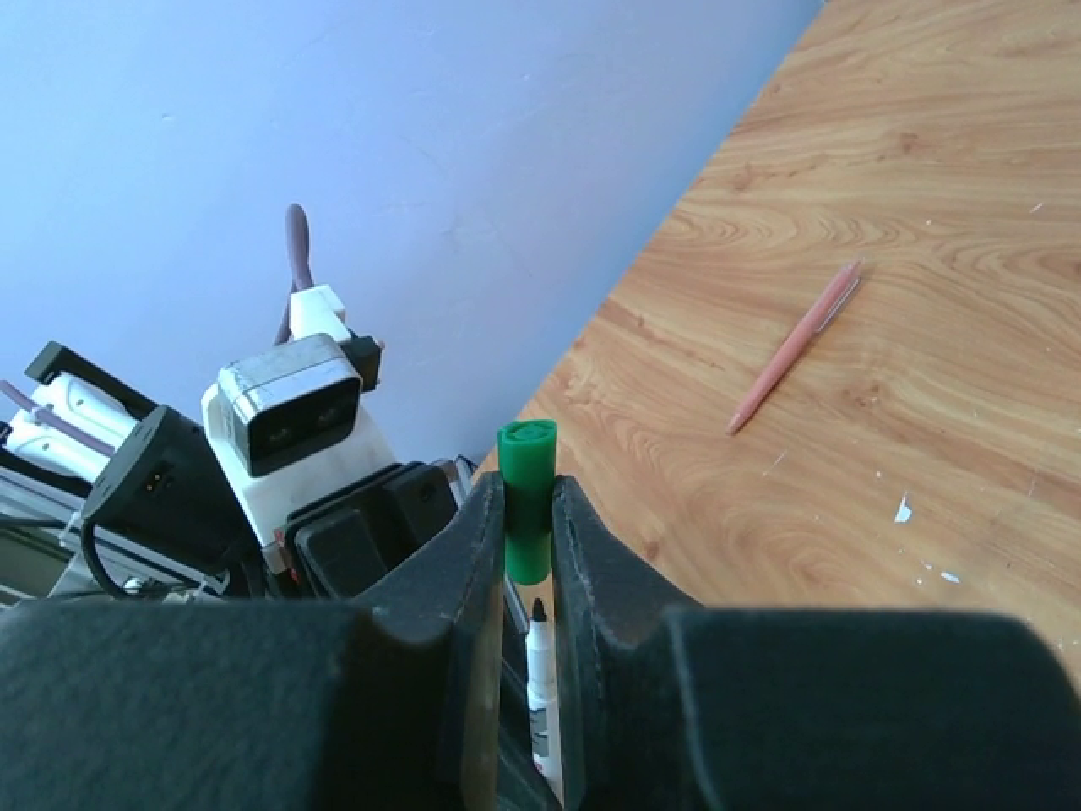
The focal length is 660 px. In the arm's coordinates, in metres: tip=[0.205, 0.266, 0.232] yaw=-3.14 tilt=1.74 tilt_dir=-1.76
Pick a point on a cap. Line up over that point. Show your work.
Cap: at (527, 490)
Going straight down, the gripper lands at: (976, 801)
Offset right in the picture ≈ 0.009 m (measured parallel to the ground, though from here the point appears left of the landing spot)
Offset up in the picture ≈ -0.010 m (measured parallel to the ground, though from here the point appears above the landing spot)
Picture right, in the arm's axes = (cos(yaw), sin(yaw)) = (cos(-3.14), sin(-3.14)) = (-1.000, -0.002)
Picture up, in the arm's axes = (-sin(yaw), cos(yaw)) = (0.002, -1.000)
Move = offset right × picture right + offset up × picture up = 0.009 × (-1.000, -0.002) + (-0.010) × (0.002, -1.000) = (-0.009, 0.010) m
Goal = tip + move = (0.205, 0.266) + (-0.009, 0.010) = (0.196, 0.276) m
Length of the move = √((-0.009)² + 0.010²) = 0.013 m
Lined up before the move (within 0.02 m)? 0.013 < 0.02, so yes
